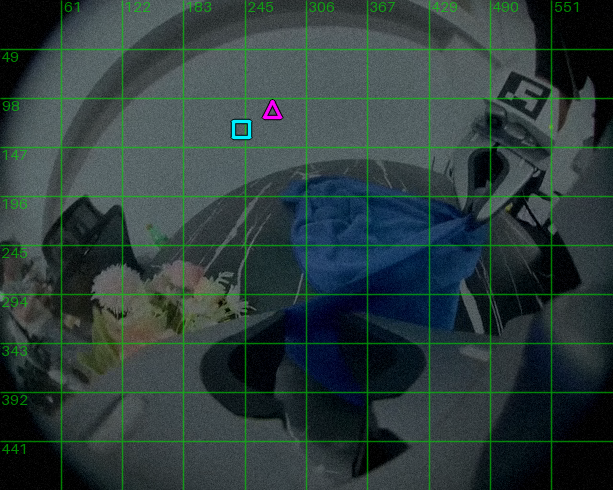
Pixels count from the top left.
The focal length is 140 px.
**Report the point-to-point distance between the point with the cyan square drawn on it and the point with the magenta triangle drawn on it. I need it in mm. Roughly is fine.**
Between the point with the cyan square drawn on it and the point with the magenta triangle drawn on it, the distance is 166 mm.

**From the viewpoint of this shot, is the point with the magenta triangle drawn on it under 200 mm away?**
No

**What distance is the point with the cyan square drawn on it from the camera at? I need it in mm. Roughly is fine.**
Relative to the camera, the point with the cyan square drawn on it sits at a depth of 516 mm.

